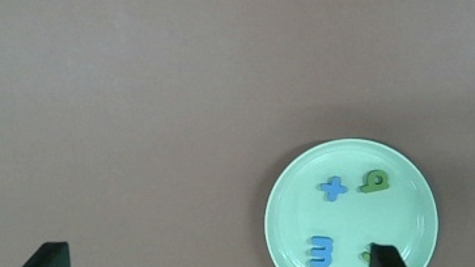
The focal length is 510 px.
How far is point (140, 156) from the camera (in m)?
0.618
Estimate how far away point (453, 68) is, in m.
0.615
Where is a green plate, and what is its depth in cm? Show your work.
Position in the image: (404, 220)
Opposite edges: (274, 265), (425, 178)
Span in pixels = sqrt((425 - 274)^2 + (265 - 178)^2) = 174 px
Actual span: about 20.3 cm
Depth = focal length * actual span / span in pixels = 510 * 20.3 / 174 = 59.5 cm
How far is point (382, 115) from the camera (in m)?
0.615
